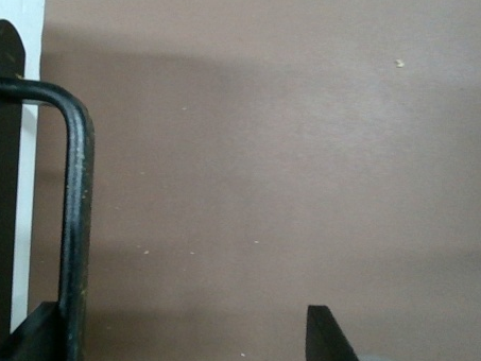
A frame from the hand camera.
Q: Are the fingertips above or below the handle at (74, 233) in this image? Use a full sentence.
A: In the image, the fingertips are below the handle at (74, 233).
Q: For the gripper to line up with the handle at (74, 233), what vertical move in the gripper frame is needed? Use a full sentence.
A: The vertical component of the handle at (74, 233)'s offset from the gripper axis, in the wrist image, is 4.5 cm up.
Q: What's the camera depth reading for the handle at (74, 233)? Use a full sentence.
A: From the viewpoint of this photo, the handle at (74, 233) is 13.6 cm away.
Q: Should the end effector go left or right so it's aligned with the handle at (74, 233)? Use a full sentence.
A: From the hand's current position, the handle at (74, 233) is to the left.
